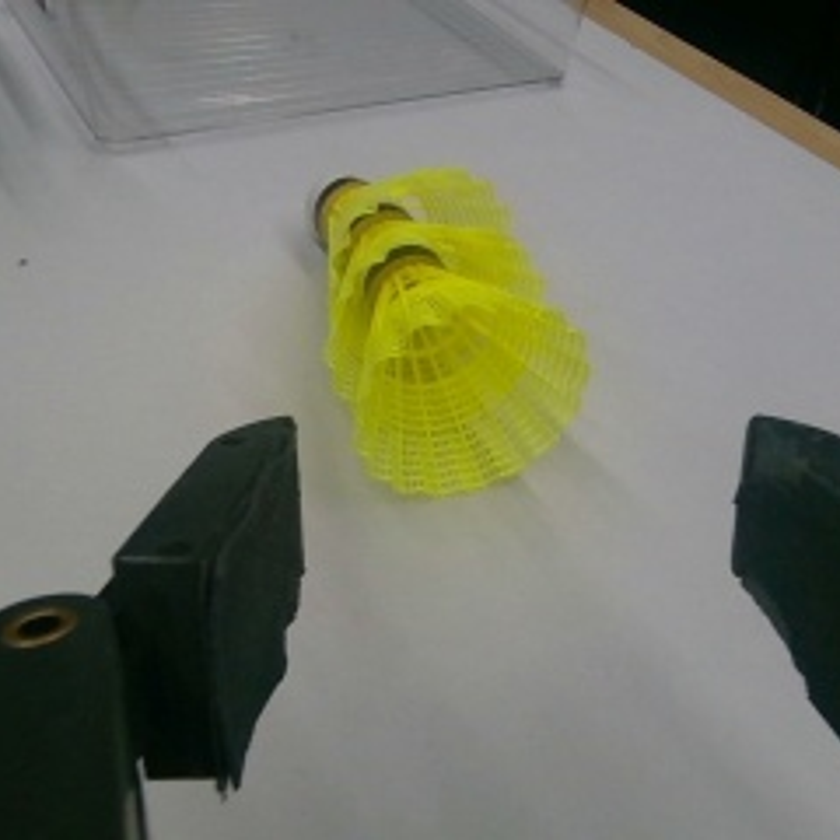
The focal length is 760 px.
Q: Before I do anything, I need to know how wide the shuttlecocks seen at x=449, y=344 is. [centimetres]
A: Looks like 6.8 centimetres.
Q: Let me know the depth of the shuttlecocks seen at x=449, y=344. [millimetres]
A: Close to 218 millimetres.
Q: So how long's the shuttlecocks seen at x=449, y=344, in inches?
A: Estimated 3.8 inches.
